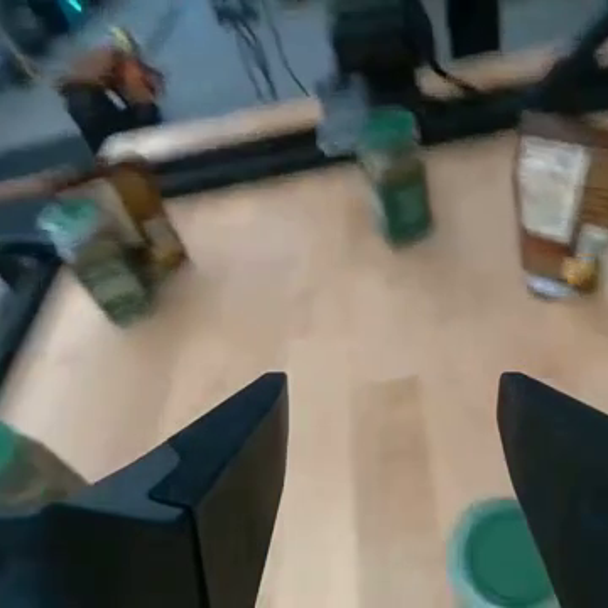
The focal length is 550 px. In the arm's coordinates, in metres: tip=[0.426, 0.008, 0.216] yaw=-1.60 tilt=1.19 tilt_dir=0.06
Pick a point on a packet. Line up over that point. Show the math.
Packet: at (580, 159)
Going straight down, the gripper lands: below the picture
Gap right in the picture ≈ 0.120 m
Gap up in the picture ≈ 0.248 m
Picture right, in the arm's axes = (cos(yaw), sin(yaw)) = (cos(-1.60), sin(-1.60)) = (-0.029, -1.000)
Picture up, in the arm's axes = (-sin(yaw), cos(yaw)) = (1.000, -0.029)
Move = gap right × picture right + gap up × picture up = 0.120 × (-0.029, -1.000) + 0.248 × (1.000, -0.029) = (0.245, -0.127) m
Target = tip + move = (0.426, 0.008) + (0.245, -0.127) = (0.671, -0.119) m
Distance to move = √(0.245² + (-0.127)²) = 0.276 m
Lined up already (within 0.02 m)? 0.276 ≥ 0.02, so no
